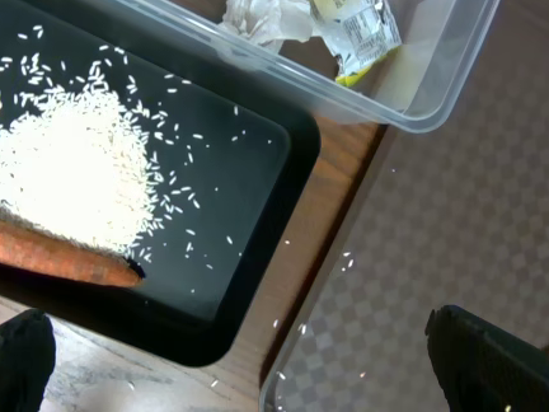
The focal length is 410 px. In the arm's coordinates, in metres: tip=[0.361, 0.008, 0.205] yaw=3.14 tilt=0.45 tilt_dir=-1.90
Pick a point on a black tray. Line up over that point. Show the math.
Black tray: pixel (179, 322)
Where the gripper would land: (192, 221)
Gap right in the image ≈ -0.010 m
Gap up in the image ≈ -0.074 m
Image right, in the arm's axes = (cos(yaw), sin(yaw)) = (cos(3.14), sin(3.14)) = (-1.000, 0.002)
Image up, in the arm's axes = (-sin(yaw), cos(yaw)) = (-0.002, -1.000)
Move = gap right × image right + gap up × image up = -0.010 × (-1.000, 0.002) + (-0.074) × (-0.002, -1.000) = (0.010, 0.074) m
Target = tip + move = (0.361, 0.008) + (0.010, 0.074) = (0.371, 0.082) m
Length of the move = √(0.010² + 0.074²) = 0.075 m
Lined up before moving (within 0.02 m)? 0.075 ≥ 0.02, so no
